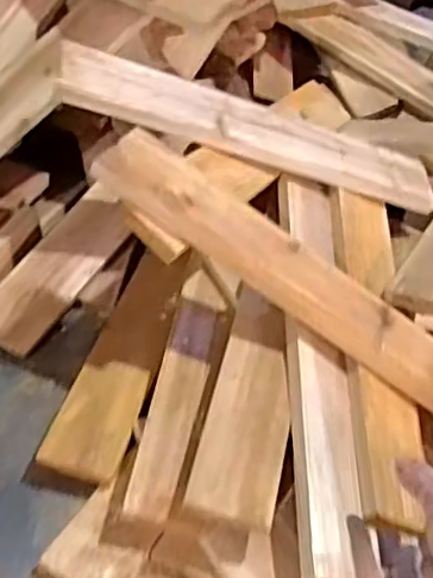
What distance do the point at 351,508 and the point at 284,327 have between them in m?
0.205

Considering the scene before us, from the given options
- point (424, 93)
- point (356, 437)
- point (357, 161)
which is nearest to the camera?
point (356, 437)

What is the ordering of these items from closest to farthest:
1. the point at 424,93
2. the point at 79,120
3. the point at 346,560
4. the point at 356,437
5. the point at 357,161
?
the point at 346,560 → the point at 356,437 → the point at 357,161 → the point at 79,120 → the point at 424,93

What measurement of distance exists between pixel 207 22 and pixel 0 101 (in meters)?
0.269

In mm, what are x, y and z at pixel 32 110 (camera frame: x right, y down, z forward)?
(-227, -220, 885)

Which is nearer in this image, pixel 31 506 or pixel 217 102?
pixel 31 506

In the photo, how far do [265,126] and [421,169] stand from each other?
0.256 m

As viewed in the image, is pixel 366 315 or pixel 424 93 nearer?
pixel 366 315

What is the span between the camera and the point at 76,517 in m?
0.683

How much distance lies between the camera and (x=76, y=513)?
692 millimetres

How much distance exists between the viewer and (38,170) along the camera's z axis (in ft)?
3.380

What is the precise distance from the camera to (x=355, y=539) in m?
0.640

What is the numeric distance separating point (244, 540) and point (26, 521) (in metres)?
0.217

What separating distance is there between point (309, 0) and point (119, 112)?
37.3 centimetres

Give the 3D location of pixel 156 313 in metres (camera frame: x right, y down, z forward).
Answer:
(-0.074, 0.030, 0.871)

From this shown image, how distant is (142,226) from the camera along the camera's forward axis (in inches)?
27.58

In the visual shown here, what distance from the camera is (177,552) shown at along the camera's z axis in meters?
0.673

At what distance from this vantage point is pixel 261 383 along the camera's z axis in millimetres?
716

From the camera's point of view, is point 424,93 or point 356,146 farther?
point 424,93

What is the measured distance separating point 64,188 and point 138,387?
0.404 meters

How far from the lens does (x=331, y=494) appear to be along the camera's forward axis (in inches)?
25.66

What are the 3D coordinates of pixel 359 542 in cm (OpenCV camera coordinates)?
(13.1, 23.2, 64.1)

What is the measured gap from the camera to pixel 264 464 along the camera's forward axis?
652 mm
